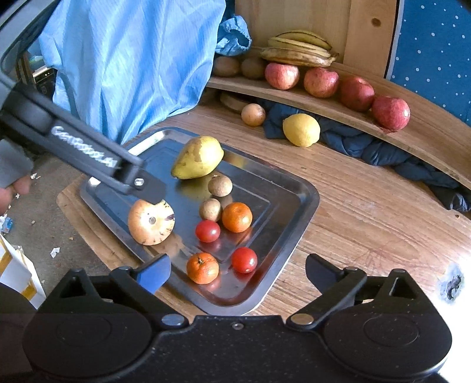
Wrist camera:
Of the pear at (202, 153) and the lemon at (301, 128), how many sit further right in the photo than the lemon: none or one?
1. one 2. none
2.
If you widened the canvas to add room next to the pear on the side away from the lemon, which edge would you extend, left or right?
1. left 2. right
1.
